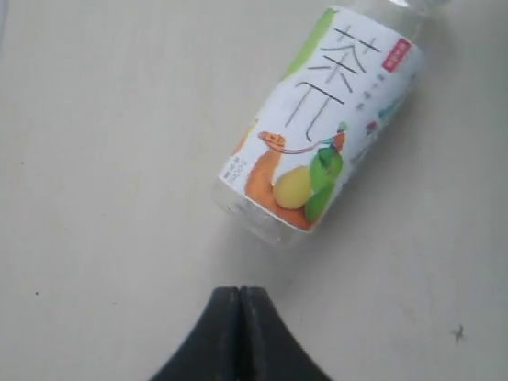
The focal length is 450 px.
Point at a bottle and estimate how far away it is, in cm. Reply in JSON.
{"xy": [352, 73], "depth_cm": 22.7}
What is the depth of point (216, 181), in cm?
25.4
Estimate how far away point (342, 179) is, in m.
0.241
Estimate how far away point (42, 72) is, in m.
0.372
